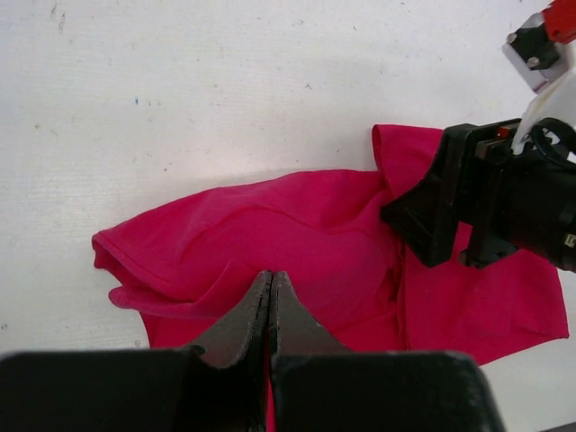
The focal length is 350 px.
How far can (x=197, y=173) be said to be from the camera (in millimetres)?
305

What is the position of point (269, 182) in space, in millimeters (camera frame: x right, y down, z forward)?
(-21, -32, 304)

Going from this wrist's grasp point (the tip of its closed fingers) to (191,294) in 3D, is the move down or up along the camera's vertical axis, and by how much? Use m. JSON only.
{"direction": "down", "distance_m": 0.028}

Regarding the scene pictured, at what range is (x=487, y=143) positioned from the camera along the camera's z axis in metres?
0.201

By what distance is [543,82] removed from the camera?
0.189 m

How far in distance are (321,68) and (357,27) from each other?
6.7cm

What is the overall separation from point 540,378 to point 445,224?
0.925ft

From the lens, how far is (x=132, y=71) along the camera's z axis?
0.981 feet

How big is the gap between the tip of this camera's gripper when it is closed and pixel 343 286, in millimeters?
151

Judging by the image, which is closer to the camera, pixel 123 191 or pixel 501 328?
pixel 123 191

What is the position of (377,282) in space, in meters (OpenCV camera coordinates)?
(0.073, 0.055, 0.308)

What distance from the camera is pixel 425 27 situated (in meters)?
0.393

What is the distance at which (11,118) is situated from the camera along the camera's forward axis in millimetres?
270

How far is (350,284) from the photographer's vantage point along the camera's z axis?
29.1 centimetres

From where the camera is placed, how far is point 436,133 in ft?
1.172

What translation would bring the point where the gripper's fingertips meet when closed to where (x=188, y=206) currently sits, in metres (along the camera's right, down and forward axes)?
(-0.072, -0.034, 0.120)

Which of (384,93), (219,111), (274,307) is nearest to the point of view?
(274,307)

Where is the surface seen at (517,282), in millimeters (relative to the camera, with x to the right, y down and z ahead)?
(227, 64, 353)

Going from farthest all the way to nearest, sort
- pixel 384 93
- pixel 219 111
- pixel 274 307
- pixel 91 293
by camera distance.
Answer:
pixel 384 93 > pixel 219 111 > pixel 91 293 > pixel 274 307

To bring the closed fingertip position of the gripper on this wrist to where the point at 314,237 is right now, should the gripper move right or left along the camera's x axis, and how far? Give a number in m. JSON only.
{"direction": "right", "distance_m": 0.025}

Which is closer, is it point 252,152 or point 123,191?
point 123,191

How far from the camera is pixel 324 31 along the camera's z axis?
0.356m

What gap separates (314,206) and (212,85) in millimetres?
144

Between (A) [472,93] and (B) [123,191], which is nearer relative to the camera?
(B) [123,191]

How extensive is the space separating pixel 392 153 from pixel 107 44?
0.273 m

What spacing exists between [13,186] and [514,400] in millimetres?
512

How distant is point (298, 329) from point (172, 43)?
0.311 metres
